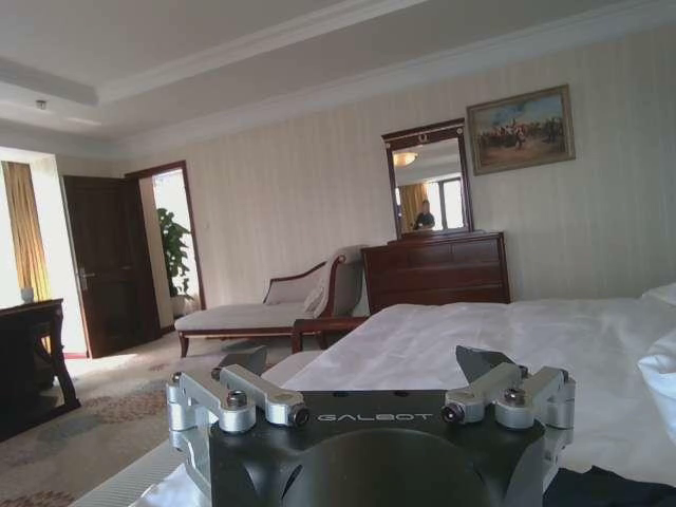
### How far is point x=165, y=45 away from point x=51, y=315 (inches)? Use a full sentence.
Point x=51, y=315 lies at a distance from point x=165, y=45 of about 84.4 inches.

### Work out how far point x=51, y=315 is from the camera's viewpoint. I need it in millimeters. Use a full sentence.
In camera coordinates, point x=51, y=315 has a depth of 2902 millimeters.

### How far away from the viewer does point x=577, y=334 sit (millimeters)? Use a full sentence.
From the viewpoint of this photo, point x=577, y=334 is 1224 millimeters away.

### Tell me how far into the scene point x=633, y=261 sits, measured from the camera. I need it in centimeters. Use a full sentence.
In this image, the depth of point x=633, y=261 is roughly 330.4 centimeters.

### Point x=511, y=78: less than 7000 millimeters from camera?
yes

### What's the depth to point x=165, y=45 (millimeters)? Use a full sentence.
The z-distance from the camera to point x=165, y=45 is 3134 millimeters.

